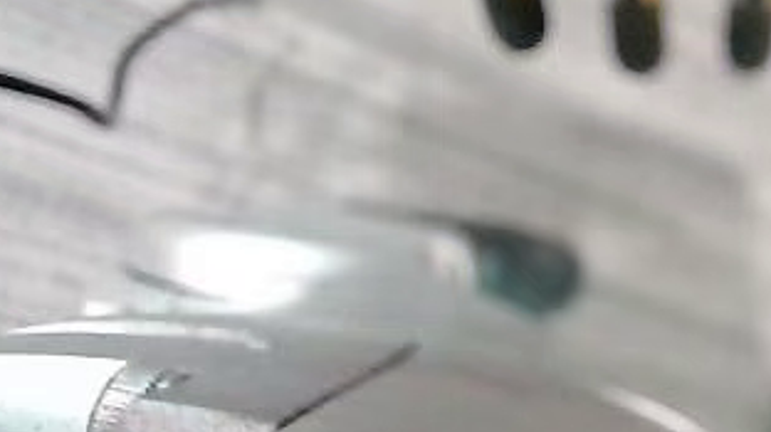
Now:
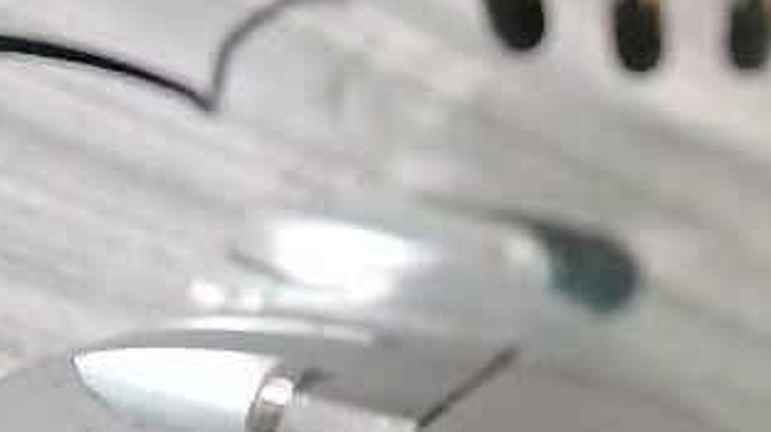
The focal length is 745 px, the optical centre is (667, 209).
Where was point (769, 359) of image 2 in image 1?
[717, 351]
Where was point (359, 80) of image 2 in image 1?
[280, 87]
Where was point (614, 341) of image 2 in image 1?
[549, 340]
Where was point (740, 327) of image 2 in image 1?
[686, 320]
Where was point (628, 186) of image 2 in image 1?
[565, 183]
